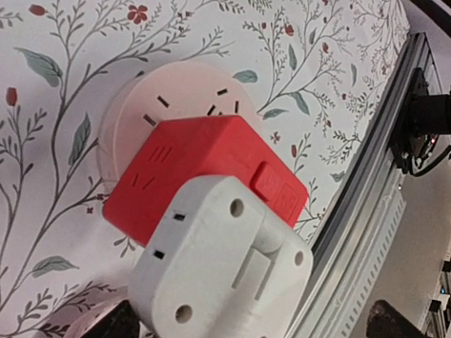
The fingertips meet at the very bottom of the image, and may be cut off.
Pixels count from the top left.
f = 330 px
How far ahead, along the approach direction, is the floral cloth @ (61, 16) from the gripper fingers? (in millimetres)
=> Around 104 mm
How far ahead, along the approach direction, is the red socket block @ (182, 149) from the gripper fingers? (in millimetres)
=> Around 60 mm
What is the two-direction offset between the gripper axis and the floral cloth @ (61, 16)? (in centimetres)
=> Left: 10.7 cm; up: 9.4 cm
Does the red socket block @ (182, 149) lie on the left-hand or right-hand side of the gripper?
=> Left
